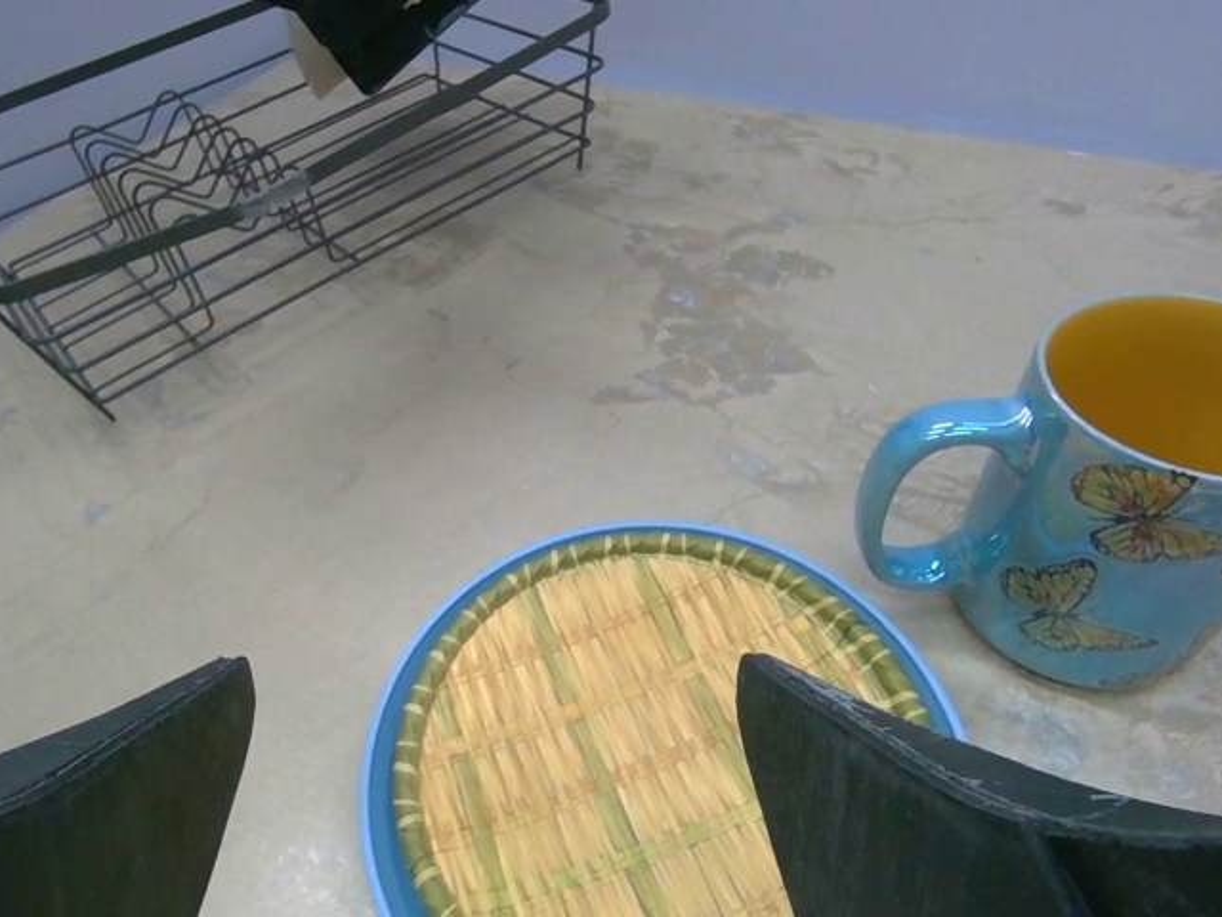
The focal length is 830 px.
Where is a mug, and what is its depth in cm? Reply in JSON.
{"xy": [1125, 535], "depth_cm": 24.2}
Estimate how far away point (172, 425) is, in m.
0.470
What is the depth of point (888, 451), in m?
0.271
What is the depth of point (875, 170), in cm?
54.7
